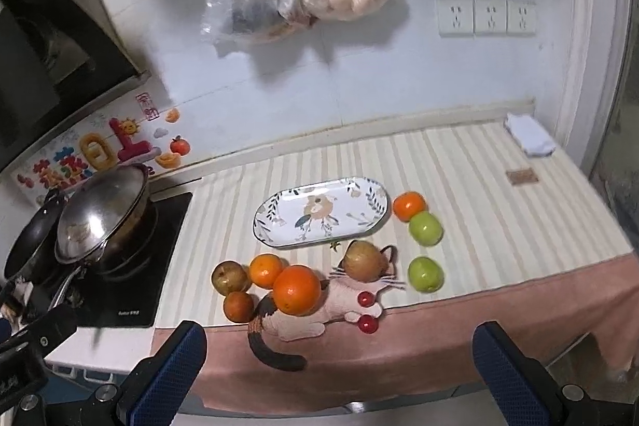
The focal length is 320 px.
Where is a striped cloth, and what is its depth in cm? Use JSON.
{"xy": [506, 236], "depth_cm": 54.3}
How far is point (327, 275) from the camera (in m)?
0.57
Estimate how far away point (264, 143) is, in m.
0.82
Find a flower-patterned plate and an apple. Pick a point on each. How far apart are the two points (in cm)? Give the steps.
Flower-patterned plate: at (339, 208), depth ≈ 66.1 cm
Apple: at (426, 229), depth ≈ 54.6 cm
Gap across the image ≈ 15.6 cm
Depth gap = 66.1 - 54.6 = 11.5 cm
Distance = √(gap across the image² + depth gap²) = √(15.6² + 11.5²) = 19.4 cm
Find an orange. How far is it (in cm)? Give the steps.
Pixel: (296, 290)
Opposite edges: (296, 264), (296, 315)
Size in pixels = 315 - 264 = 51 px
Physical size ≈ 8.1 cm
Distance = focal length × physical size / size in pixels = 320 × 8.1 / 51 = 50.8 cm
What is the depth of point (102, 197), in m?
0.59
